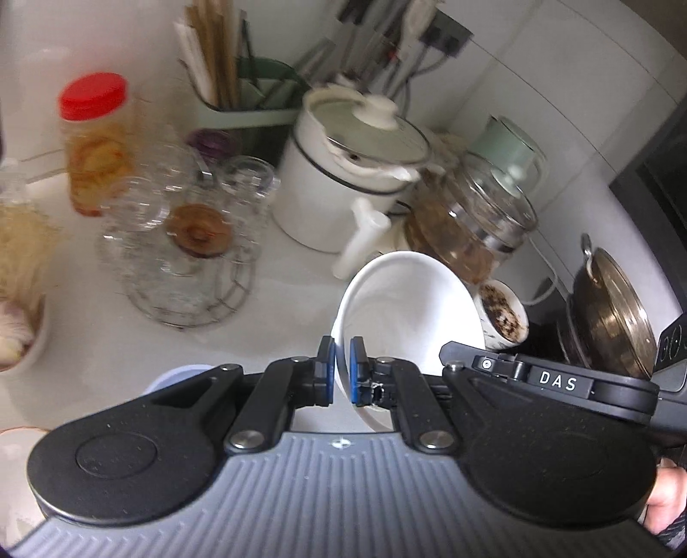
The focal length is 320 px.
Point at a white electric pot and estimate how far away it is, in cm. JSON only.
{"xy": [349, 148], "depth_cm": 33.7}
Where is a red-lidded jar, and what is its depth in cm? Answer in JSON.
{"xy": [94, 111], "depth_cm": 24.0}
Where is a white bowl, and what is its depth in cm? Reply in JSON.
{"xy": [406, 304], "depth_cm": 21.7}
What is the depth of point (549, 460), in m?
0.046
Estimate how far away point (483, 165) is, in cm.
39.7
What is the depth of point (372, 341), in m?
0.209
